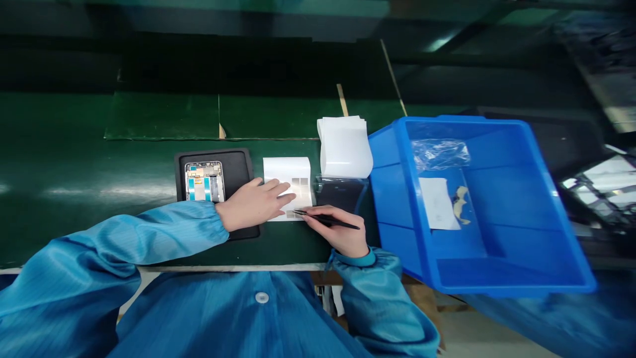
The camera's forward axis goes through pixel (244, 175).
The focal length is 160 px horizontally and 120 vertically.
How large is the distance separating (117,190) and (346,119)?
0.54 m

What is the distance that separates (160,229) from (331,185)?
0.32 meters

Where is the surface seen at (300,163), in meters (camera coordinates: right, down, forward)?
(0.123, -0.034, 0.343)

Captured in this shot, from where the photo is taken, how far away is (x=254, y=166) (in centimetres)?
35.9

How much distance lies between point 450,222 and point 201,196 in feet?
1.71

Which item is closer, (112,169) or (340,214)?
(340,214)

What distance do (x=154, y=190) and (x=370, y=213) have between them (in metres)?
0.47

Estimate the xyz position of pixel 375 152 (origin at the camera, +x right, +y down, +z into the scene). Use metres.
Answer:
(0.277, -0.064, 0.331)

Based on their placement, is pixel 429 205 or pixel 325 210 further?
pixel 429 205

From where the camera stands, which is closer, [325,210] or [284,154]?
[325,210]

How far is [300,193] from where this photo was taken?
0.34 metres

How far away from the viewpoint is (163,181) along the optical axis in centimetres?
33.8

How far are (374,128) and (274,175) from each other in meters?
0.27

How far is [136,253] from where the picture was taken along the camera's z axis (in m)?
0.21

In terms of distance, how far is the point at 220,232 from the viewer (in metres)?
0.22

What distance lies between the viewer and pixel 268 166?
1.138ft

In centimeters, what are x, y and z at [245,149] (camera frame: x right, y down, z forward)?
(0.3, -7.3, 33.5)

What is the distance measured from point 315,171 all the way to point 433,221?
0.27 m

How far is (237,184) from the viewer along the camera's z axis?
0.32 metres

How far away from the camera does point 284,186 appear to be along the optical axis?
0.30 meters

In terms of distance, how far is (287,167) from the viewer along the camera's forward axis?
34.4cm
